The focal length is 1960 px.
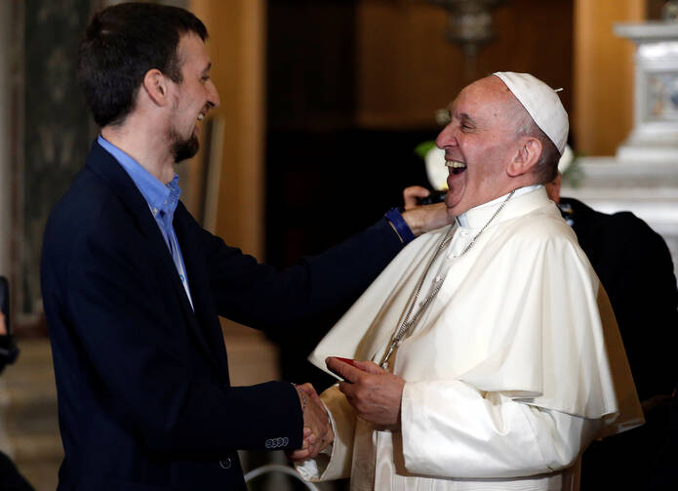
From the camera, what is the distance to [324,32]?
1958cm

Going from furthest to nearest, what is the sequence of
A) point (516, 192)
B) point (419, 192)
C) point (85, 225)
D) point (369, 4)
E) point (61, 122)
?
point (369, 4), point (61, 122), point (419, 192), point (516, 192), point (85, 225)

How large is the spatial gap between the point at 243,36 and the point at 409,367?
1165 centimetres

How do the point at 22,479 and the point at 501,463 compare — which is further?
the point at 22,479

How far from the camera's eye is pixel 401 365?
4820 mm

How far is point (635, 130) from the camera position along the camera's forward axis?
392 inches

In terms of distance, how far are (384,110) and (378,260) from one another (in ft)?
49.1

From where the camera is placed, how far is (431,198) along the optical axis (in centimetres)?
607

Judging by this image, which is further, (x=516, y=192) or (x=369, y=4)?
(x=369, y=4)

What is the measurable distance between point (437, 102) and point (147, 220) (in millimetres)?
16377

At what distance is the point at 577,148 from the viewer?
15766 mm

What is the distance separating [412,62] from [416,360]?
634 inches

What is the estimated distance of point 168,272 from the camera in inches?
173

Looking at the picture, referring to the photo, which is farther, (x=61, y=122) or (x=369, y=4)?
(x=369, y=4)

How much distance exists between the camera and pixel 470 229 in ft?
16.7

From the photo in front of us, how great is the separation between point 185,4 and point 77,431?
10.5 meters

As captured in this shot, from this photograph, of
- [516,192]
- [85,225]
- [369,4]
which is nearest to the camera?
[85,225]

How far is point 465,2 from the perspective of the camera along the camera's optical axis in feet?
57.0

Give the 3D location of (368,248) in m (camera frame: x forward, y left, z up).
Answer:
(5.76, -0.09, -0.01)

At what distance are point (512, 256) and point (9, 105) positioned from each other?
9233mm

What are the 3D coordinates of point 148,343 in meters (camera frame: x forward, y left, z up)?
(4.16, 0.40, -0.21)

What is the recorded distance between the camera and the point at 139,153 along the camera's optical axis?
15.0 feet

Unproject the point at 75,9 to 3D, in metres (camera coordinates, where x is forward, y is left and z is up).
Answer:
(13.99, 1.88, 1.69)
